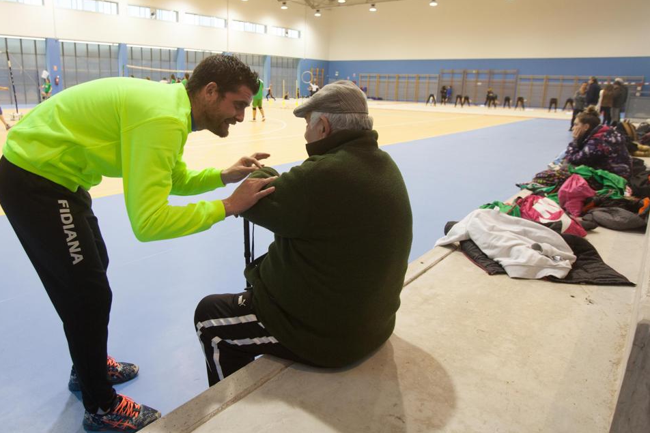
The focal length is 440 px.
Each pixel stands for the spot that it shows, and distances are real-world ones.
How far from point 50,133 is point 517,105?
34.5m

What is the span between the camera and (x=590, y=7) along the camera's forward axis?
29758mm

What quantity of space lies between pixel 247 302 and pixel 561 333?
1690mm

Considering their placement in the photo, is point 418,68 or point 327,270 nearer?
point 327,270

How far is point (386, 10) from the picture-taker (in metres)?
36.9

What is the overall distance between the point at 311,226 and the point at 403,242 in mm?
408

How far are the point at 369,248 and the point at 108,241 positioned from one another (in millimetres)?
3572

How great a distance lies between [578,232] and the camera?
429 cm

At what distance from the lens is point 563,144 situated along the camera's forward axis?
12946 mm

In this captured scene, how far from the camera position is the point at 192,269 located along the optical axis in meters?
3.90

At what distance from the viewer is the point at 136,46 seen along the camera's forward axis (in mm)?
25569

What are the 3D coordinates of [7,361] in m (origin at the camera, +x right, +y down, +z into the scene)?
(-1.90, 0.87, 2.52)

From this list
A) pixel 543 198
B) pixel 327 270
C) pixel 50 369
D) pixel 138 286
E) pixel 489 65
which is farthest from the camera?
pixel 489 65

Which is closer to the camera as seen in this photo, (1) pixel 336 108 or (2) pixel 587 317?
(1) pixel 336 108

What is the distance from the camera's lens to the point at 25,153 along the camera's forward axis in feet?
5.70

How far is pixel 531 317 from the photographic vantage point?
274cm

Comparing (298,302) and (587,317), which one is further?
(587,317)

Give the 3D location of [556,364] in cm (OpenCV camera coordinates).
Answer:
(105, 68, 226)

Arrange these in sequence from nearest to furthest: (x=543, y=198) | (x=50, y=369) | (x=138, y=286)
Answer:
(x=50, y=369)
(x=138, y=286)
(x=543, y=198)

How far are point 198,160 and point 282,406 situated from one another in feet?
24.1

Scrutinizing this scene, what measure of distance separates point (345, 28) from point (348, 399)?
41715mm

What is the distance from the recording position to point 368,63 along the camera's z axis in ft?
129

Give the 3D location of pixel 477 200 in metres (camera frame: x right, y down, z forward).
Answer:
(2.10, -0.24, 6.52)
